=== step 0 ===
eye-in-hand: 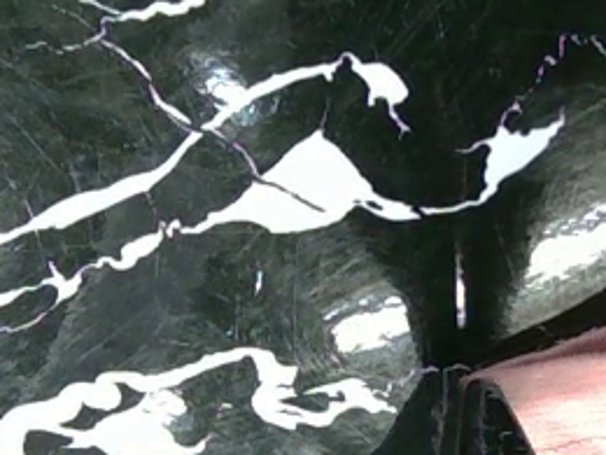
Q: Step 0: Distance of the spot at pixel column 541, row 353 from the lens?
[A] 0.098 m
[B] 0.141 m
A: B
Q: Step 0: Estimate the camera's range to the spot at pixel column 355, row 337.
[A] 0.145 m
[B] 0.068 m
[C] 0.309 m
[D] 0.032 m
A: A
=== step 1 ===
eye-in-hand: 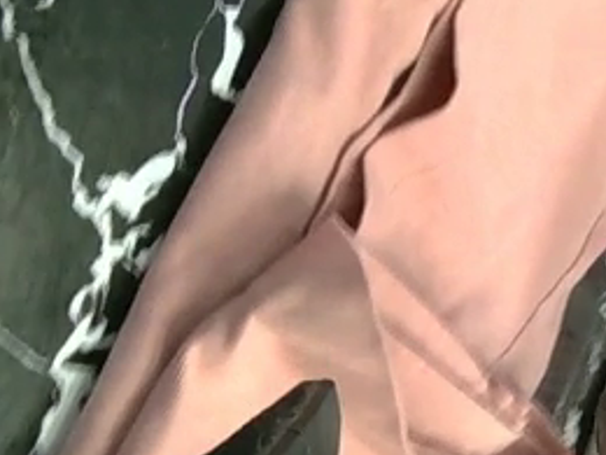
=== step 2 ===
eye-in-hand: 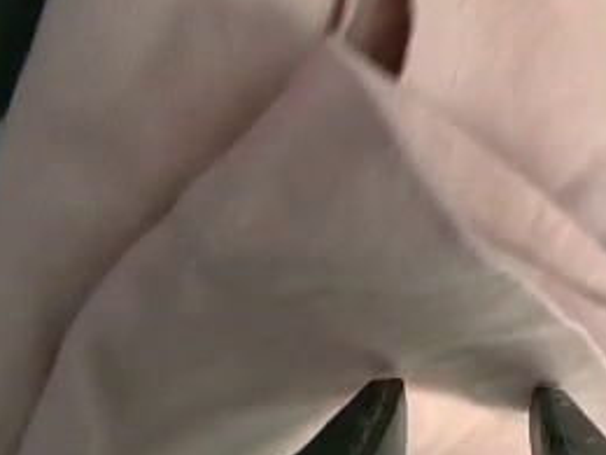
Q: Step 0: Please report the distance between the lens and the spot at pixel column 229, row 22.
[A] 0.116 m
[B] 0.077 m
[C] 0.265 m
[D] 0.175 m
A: A
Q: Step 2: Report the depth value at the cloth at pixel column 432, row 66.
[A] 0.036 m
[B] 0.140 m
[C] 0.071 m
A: B
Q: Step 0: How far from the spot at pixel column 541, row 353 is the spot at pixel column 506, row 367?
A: 0.006 m
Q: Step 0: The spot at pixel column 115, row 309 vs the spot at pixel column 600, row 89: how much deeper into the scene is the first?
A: 0.033 m
